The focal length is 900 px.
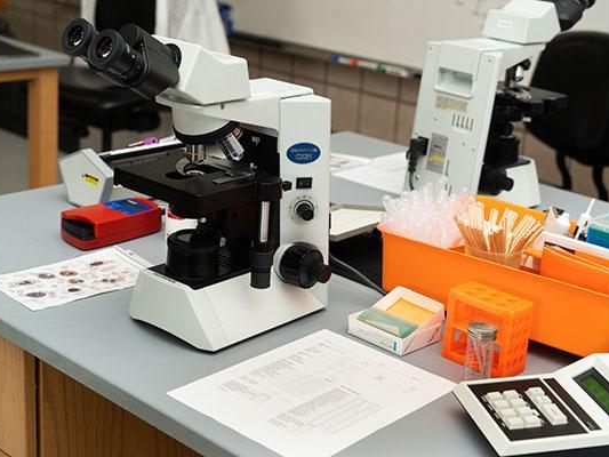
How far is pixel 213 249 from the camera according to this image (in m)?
1.43

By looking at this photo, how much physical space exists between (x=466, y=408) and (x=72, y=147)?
350 cm

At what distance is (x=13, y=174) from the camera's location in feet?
15.2

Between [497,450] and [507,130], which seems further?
[507,130]

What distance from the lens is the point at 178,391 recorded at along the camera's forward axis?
1.29 meters

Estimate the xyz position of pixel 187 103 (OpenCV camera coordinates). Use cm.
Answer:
(-17, -18, 132)

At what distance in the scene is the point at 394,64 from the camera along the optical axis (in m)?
3.60

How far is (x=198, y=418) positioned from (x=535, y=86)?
82.4 inches

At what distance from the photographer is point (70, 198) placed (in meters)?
2.01

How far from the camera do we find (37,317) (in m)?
1.48

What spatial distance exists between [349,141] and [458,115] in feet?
2.24

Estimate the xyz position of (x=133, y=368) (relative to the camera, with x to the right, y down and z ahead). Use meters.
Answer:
(-0.26, 0.21, 1.34)

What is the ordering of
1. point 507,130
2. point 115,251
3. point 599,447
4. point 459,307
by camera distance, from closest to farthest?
point 599,447
point 459,307
point 115,251
point 507,130

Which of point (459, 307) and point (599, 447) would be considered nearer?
point (599, 447)

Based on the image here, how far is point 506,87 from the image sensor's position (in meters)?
2.14

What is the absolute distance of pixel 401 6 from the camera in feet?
11.6

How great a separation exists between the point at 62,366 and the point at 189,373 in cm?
20

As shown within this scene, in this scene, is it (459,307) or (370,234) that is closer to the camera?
(459,307)

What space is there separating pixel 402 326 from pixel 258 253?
10.5 inches

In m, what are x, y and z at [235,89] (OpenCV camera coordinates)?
(-0.10, -0.21, 1.36)

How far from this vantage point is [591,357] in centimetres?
131

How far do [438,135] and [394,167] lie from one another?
343mm

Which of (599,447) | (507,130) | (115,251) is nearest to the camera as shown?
(599,447)
